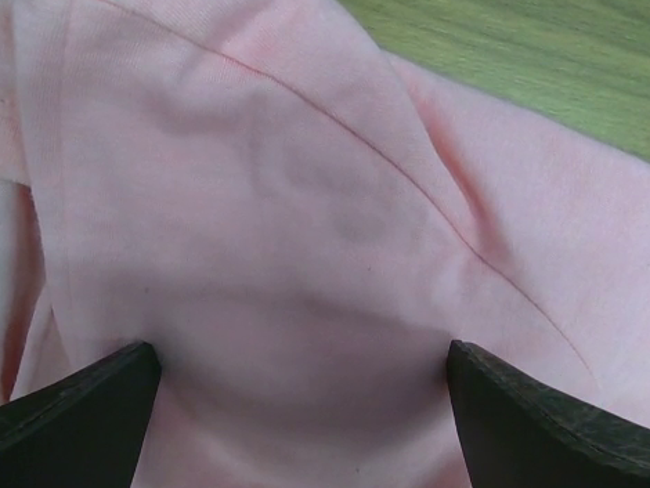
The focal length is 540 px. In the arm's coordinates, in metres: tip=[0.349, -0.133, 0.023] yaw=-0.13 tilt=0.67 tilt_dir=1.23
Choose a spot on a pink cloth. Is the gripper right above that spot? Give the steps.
Pink cloth: at (166, 151)
Where the gripper would land: (299, 350)
Gap right in the picture ≈ -0.032 m
Gap up in the picture ≈ 0.054 m
Picture right, in the arm's axes = (cos(yaw), sin(yaw)) = (cos(-0.13), sin(-0.13)) = (0.992, -0.130)
Picture up, in the arm's axes = (-sin(yaw), cos(yaw)) = (0.130, 0.992)
Move = gap right * picture right + gap up * picture up = -0.032 * (0.992, -0.130) + 0.054 * (0.130, 0.992) = (-0.025, 0.058) m
Goal = tip + move = (0.349, -0.133) + (-0.025, 0.058) = (0.324, -0.075) m
Distance to move = sqrt((-0.025)^2 + 0.058^2) = 0.063 m
Lined up (within 0.02 m)? 0.063 >= 0.02, so no
